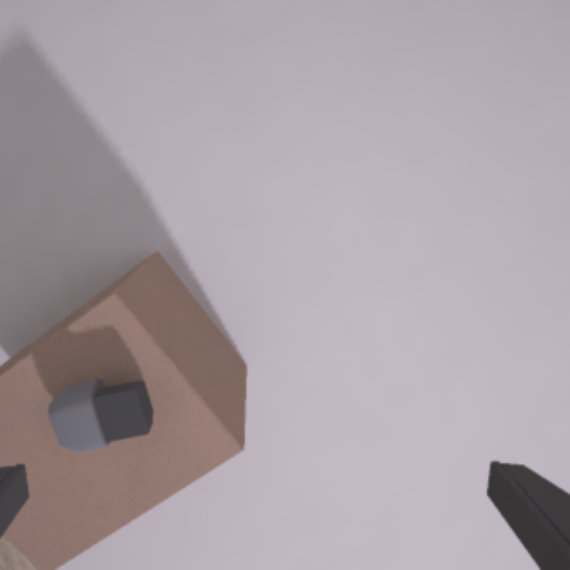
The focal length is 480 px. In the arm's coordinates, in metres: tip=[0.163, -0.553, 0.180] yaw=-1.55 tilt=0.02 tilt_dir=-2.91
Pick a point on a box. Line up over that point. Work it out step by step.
Box: pixel (128, 472)
Where the gripper would land: (255, 293)
Offset right in the picture ≈ -0.053 m
Offset up in the picture ≈ -0.053 m
Picture right, in the arm's axes = (cos(yaw), sin(yaw)) = (cos(-1.55), sin(-1.55)) = (0.021, -1.000)
Picture up, in the arm's axes = (-sin(yaw), cos(yaw)) = (1.000, 0.021)
Move = offset right × picture right + offset up × picture up = -0.053 × (0.021, -1.000) + (-0.053) × (1.000, 0.021) = (-0.054, 0.052) m
Goal = tip + move = (0.163, -0.553) + (-0.054, 0.052) = (0.109, -0.501) m
Length of the move = √((-0.054)² + 0.052²) = 0.075 m
Lined up before moving (within 0.02 m)? 0.075 ≥ 0.02, so no
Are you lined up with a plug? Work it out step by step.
Plug: pixel (100, 414)
Where the gripper would land: (255, 293)
Offset right in the picture ≈ -0.056 m
Offset up in the picture ≈ -0.018 m
Picture right, in the arm's axes = (cos(yaw), sin(yaw)) = (cos(-1.55), sin(-1.55)) = (0.021, -1.000)
Picture up, in the arm's axes = (-sin(yaw), cos(yaw)) = (1.000, 0.021)
Move = offset right × picture right + offset up × picture up = -0.056 × (0.021, -1.000) + (-0.018) × (1.000, 0.021) = (-0.019, 0.056) m
Goal = tip + move = (0.163, -0.553) + (-0.019, 0.056) = (0.144, -0.497) m
Length of the move = √((-0.019)² + 0.056²) = 0.059 m
Lined up (within 0.02 m)? 0.059 ≥ 0.02, so no
